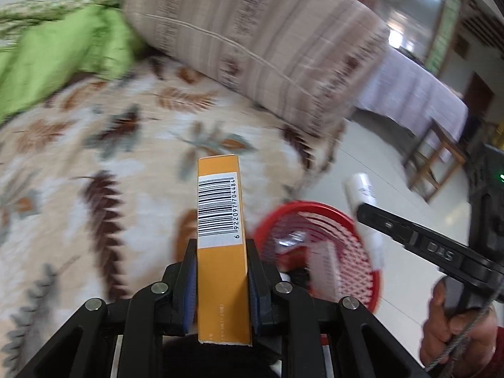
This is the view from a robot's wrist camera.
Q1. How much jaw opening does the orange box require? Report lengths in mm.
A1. ~24 millimeters

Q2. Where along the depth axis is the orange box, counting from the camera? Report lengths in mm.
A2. ~90 millimeters

